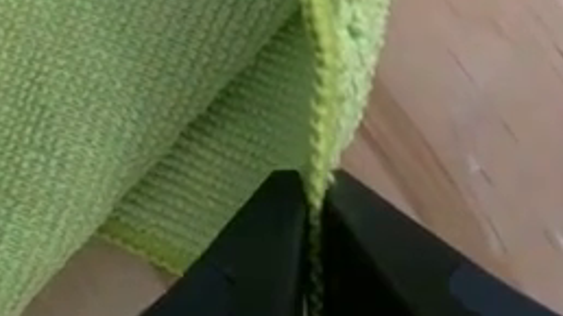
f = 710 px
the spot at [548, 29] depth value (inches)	5.1
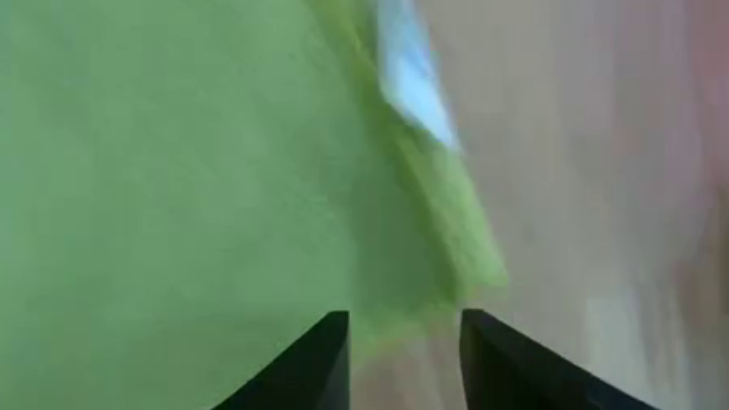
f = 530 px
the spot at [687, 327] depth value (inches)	5.9
